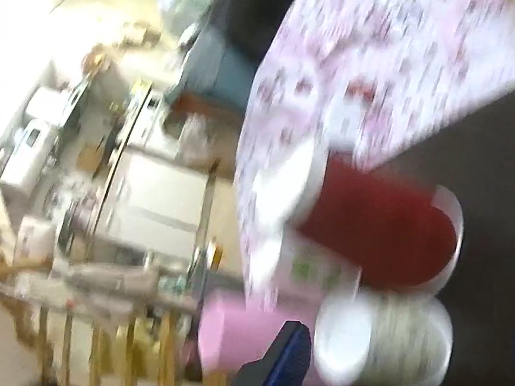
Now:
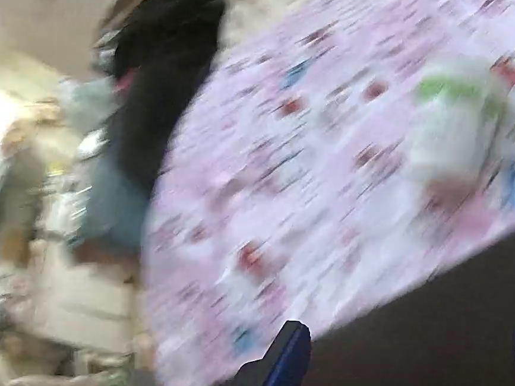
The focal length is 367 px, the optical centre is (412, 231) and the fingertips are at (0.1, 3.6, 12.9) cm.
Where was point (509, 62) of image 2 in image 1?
out of view
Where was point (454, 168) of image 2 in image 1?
out of view
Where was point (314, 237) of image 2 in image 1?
[422, 64]
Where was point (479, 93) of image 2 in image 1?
out of view
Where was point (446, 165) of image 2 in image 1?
out of view
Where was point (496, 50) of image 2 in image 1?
out of view
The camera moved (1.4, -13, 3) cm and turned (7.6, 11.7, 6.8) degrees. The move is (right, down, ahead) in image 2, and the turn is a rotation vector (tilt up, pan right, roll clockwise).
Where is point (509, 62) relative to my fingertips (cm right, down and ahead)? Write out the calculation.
Match in image 1: out of view, so can't triangulate
Estimated depth ≈ 27.3 cm
Right of the camera ≈ 8.0 cm
Down from the camera ≈ -14.0 cm
From the fingertips = (right, down, depth) − fingertips = (8.0, -14.0, 27.3) − (0.1, 3.6, 12.9) = (7.9, -17.6, 14.4) cm
Between the fingers? no
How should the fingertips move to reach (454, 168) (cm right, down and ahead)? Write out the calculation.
Match in image 1: out of view, so can't triangulate
Estimated depth ≈ 24.9 cm
Right of the camera = (x − centre x) × depth ÷ focal length = (454 − 412) × 24.9 ÷ 367 = 2.8 cm
Down from the camera = (y − centre y) × depth ÷ focal length = (168 − 231) × 24.9 ÷ 367 = -4.3 cm
From the fingertips = (right, down, depth) − fingertips = (2.8, -4.3, 24.9) − (0.1, 3.6, 12.9) = (2.7, -7.9, 12.0) cm
Between the fingers? no
